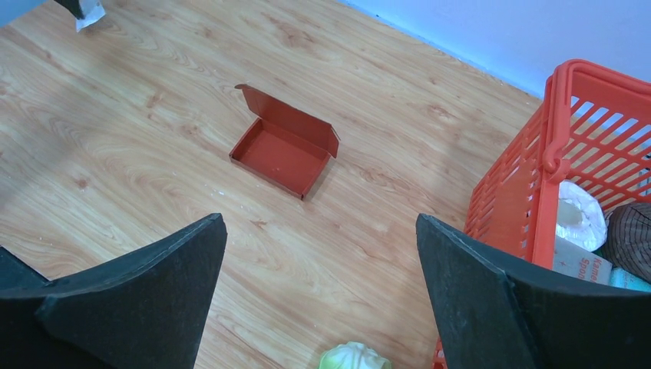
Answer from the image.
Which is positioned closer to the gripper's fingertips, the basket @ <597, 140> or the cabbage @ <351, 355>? The cabbage.
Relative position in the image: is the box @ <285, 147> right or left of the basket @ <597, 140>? Left.
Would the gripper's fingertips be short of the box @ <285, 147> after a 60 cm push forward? No.
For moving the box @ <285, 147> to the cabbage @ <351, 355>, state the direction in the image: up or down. Down.
